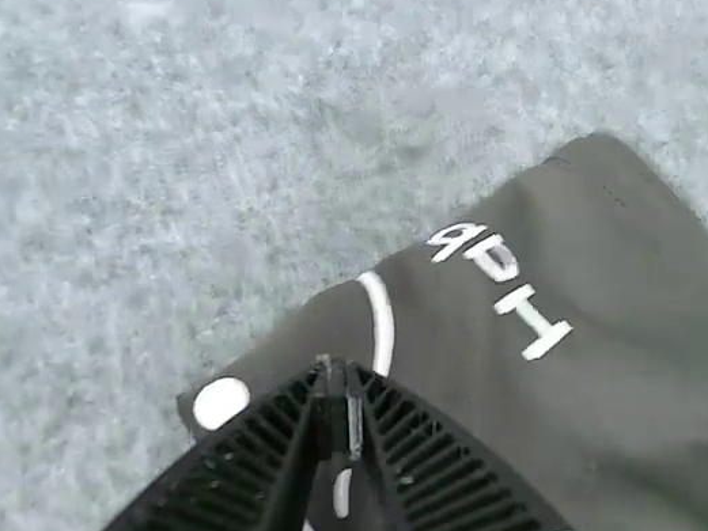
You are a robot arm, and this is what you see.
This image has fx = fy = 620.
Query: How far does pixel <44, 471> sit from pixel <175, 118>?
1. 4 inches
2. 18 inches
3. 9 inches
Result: 1. 4 inches
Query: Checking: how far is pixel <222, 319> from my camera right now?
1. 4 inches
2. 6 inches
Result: 2. 6 inches
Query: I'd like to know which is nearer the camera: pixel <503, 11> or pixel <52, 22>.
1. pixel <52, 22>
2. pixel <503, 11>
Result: 1. pixel <52, 22>
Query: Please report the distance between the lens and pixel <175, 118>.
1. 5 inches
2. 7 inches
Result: 2. 7 inches
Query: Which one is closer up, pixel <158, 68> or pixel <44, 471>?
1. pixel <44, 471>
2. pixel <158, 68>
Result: 1. pixel <44, 471>
